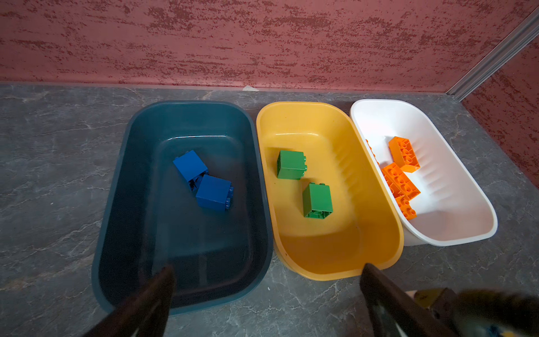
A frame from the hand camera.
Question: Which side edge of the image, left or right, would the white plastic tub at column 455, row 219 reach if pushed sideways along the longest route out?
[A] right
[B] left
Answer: B

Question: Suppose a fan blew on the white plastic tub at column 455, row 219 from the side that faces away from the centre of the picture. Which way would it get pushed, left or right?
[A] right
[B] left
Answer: B

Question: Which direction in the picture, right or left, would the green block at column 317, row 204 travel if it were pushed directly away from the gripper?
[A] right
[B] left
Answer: A

